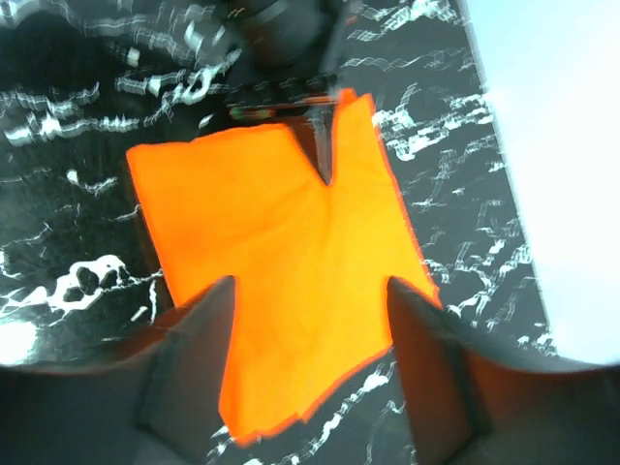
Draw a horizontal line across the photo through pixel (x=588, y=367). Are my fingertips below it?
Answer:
no
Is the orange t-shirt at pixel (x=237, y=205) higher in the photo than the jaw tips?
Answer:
yes
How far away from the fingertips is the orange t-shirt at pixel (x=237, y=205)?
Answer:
about 4.7 inches
